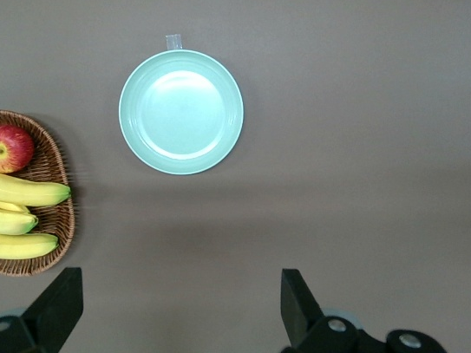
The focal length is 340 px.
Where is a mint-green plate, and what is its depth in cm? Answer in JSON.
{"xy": [180, 106], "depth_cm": 55.0}
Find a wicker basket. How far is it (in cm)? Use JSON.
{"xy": [46, 166], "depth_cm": 56.1}
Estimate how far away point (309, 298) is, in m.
0.121
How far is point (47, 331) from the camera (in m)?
0.117
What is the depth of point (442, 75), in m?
0.538
